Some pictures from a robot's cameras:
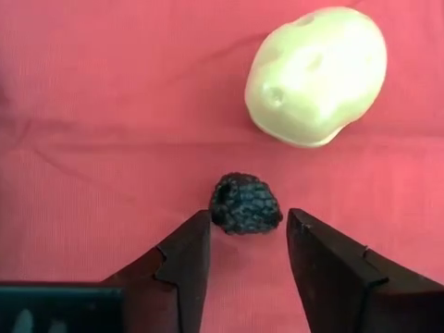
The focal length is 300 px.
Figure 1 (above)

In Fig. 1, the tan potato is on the right.
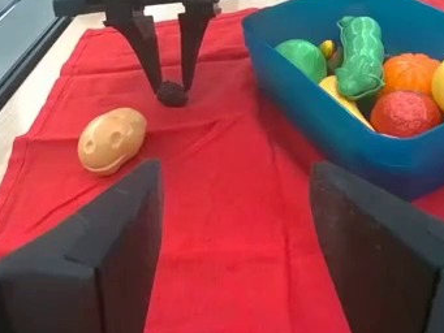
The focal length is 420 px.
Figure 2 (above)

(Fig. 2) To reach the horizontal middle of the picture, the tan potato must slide right.
